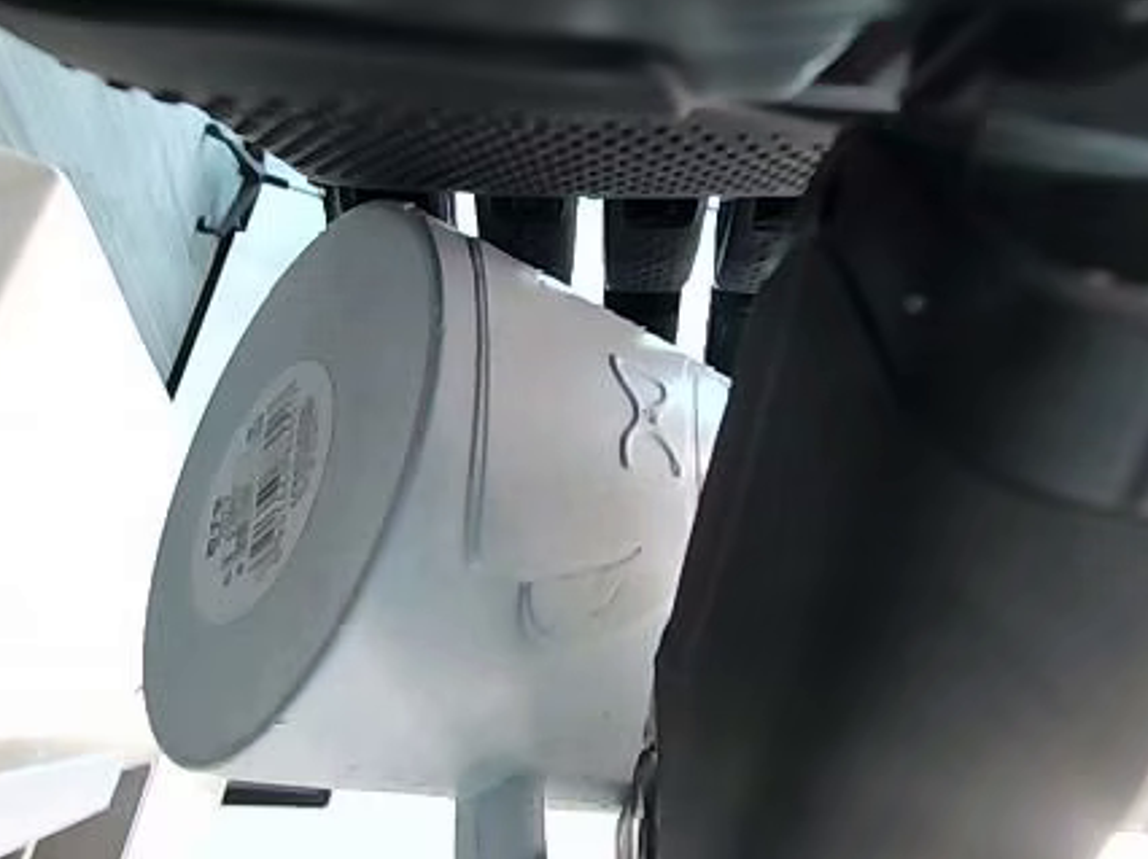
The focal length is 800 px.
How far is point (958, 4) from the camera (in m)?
0.04
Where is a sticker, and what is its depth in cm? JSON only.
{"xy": [265, 488], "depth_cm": 9.4}
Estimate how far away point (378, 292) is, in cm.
9.1
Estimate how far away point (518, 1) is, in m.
0.05
